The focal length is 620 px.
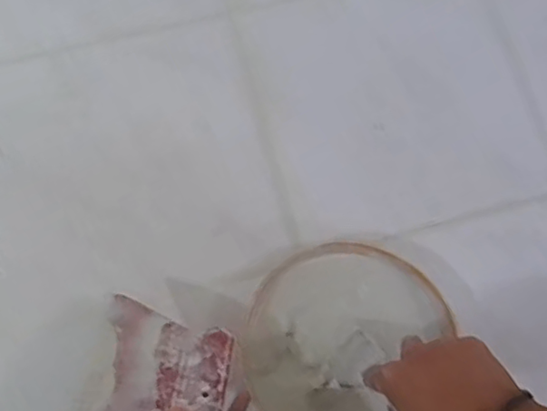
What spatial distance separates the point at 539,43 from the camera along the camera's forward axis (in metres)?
0.734

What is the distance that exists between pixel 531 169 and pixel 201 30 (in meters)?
0.390

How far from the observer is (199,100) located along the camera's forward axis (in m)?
0.678

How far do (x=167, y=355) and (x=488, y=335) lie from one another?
324 millimetres

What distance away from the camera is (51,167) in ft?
2.149

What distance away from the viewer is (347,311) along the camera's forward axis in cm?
59.8

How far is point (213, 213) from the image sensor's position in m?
0.648

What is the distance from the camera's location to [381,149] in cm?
67.4

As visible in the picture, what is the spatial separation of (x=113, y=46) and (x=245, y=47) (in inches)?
5.68

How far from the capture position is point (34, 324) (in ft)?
1.973

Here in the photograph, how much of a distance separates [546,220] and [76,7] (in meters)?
0.559

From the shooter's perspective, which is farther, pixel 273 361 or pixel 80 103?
pixel 80 103

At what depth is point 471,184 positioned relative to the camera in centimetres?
66.0

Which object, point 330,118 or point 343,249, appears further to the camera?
point 330,118

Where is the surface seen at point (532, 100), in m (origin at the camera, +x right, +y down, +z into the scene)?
(0.286, -0.116, 0.696)

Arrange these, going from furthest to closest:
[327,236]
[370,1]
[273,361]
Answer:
[370,1] → [327,236] → [273,361]

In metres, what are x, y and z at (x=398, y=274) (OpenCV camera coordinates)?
(0.120, 0.066, 0.593)

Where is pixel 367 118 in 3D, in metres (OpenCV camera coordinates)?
(0.103, -0.094, 0.683)

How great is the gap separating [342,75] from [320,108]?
46 millimetres

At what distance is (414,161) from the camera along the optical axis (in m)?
0.671

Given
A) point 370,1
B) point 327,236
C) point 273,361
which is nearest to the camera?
point 273,361

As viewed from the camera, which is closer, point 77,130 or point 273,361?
point 273,361

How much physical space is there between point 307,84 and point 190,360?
13.11 inches
